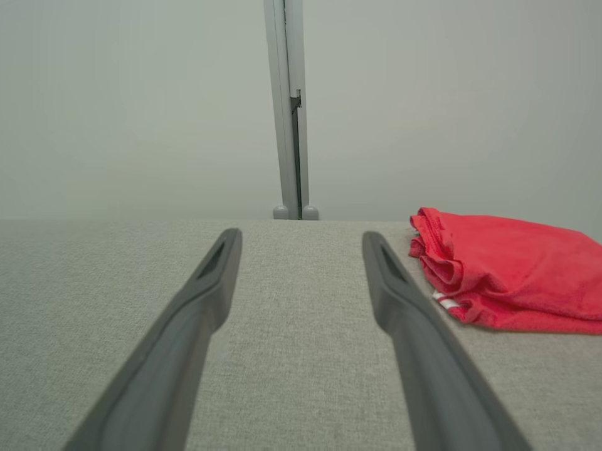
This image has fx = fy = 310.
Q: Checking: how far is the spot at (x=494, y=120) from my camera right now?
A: I'd say 0.563 metres.
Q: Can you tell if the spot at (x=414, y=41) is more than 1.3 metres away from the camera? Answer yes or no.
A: no
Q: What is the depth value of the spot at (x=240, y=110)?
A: Close to 0.622 metres.
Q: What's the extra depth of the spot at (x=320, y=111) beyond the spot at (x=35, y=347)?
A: Roughly 0.356 metres.
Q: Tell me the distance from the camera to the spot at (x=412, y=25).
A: About 0.507 metres from the camera.
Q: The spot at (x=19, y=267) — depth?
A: Somewhere near 0.353 metres.
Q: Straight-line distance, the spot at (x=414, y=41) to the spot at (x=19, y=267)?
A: Best guess: 0.665 metres.
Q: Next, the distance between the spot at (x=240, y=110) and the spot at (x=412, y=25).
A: About 0.350 metres apart.
